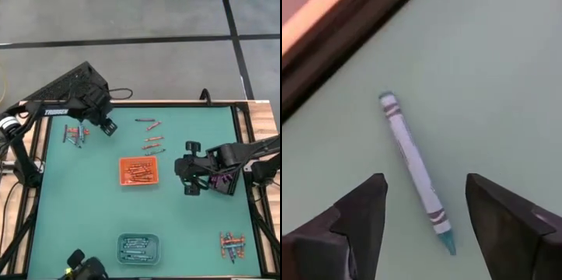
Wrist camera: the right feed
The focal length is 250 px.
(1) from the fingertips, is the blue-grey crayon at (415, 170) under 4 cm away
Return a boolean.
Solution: true
